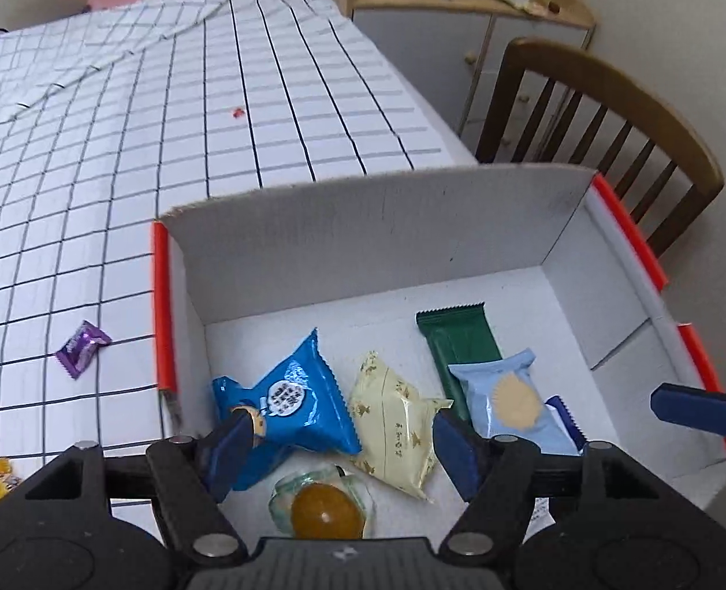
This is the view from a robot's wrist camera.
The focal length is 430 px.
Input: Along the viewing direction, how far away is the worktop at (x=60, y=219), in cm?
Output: I'd say 33.1 cm.
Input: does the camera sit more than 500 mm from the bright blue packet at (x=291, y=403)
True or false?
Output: false
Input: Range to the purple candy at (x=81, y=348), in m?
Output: Close to 0.259 m.
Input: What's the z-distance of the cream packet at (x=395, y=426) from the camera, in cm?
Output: Somewhere near 22.5 cm.
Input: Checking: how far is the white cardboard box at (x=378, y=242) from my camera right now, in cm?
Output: That's 26.8 cm.
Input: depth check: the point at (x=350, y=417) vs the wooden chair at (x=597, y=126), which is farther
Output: That's the wooden chair at (x=597, y=126).
